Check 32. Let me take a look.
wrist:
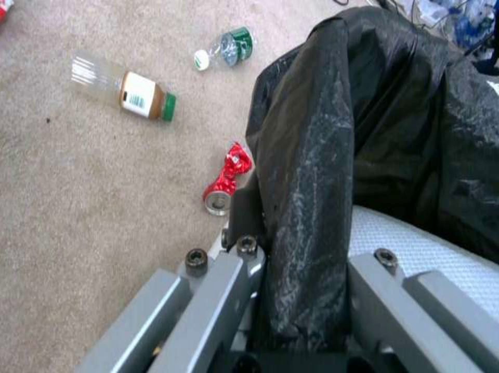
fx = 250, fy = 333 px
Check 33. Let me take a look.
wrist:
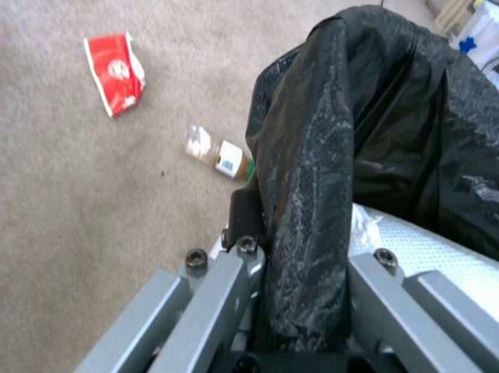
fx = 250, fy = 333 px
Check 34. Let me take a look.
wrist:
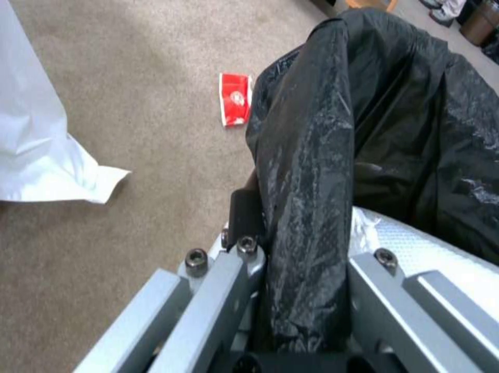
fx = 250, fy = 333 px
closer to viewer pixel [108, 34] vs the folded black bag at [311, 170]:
The folded black bag at [311, 170]
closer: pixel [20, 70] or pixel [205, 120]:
Pixel [20, 70]
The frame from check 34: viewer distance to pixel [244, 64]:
87.6 cm
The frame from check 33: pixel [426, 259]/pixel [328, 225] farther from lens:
Pixel [426, 259]
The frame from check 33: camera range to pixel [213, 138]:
55.1 cm
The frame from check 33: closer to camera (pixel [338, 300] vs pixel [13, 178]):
Pixel [338, 300]
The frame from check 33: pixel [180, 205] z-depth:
50.4 cm
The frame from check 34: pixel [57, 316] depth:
39.0 cm
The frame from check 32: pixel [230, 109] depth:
59.2 cm
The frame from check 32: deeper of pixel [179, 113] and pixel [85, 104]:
Pixel [179, 113]
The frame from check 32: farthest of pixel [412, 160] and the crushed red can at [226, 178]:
The crushed red can at [226, 178]
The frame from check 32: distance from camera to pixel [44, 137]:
38.5 cm
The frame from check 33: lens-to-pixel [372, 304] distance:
7.8 cm
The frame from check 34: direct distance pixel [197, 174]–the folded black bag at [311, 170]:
52.6 cm
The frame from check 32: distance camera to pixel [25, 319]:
30.5 cm
